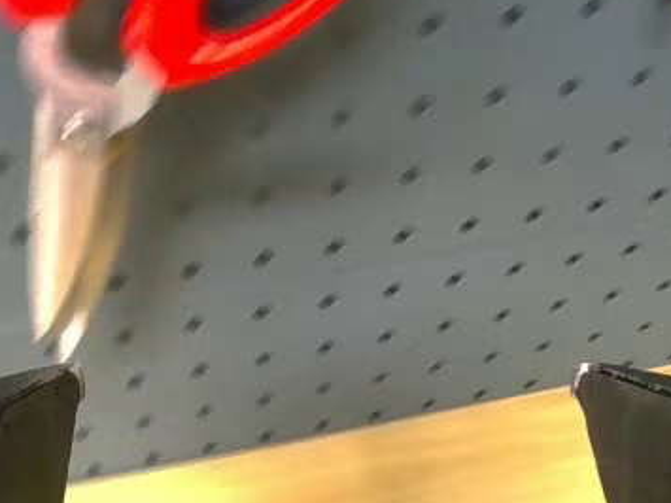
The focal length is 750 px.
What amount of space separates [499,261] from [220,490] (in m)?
0.143

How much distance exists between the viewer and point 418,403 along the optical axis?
0.322 metres

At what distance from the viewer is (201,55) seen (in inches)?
5.89

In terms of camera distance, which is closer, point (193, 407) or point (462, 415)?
point (193, 407)

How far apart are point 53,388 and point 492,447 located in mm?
260

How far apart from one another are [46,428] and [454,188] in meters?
0.181

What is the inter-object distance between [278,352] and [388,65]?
115 mm

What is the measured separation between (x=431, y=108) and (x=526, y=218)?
64 millimetres

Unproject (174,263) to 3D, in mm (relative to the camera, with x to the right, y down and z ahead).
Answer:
(-51, 4, 235)

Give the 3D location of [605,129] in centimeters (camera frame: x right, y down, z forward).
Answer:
(8.5, -3.8, 24.9)

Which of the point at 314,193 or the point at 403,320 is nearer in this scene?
the point at 314,193

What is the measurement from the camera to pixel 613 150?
0.256 m

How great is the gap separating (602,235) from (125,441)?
0.197 meters

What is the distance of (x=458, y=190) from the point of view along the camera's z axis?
247mm

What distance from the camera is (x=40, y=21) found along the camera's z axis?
14.2cm

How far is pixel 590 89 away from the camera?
0.237m

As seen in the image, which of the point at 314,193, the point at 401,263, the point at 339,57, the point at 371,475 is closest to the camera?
the point at 339,57

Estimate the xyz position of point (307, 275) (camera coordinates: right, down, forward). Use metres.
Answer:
(-0.010, 0.008, 0.254)

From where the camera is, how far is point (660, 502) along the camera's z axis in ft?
0.282

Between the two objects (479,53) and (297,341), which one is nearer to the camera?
(479,53)

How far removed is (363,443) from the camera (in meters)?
0.317

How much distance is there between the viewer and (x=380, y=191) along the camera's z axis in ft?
0.783

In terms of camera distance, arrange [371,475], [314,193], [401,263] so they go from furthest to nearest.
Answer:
1. [371,475]
2. [401,263]
3. [314,193]
